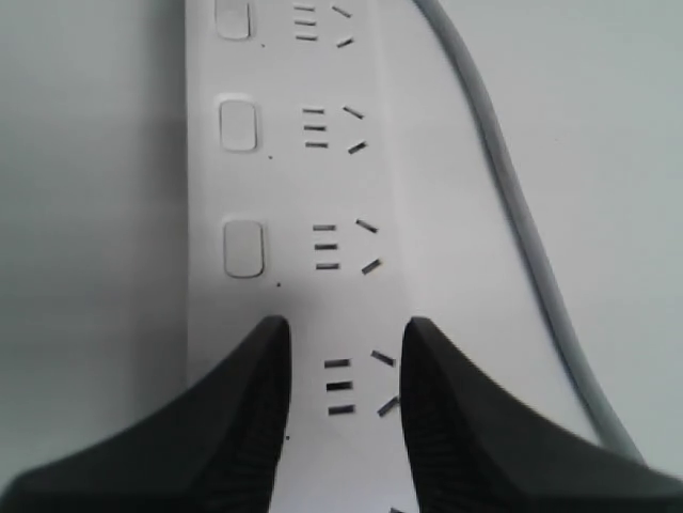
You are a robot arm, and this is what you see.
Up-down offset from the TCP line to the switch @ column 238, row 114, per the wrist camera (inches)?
2.0 inches up
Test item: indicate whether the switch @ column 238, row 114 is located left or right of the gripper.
left
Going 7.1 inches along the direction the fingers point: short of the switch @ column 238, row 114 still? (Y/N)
N
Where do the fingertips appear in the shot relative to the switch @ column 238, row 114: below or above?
below
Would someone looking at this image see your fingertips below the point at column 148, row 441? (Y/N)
N
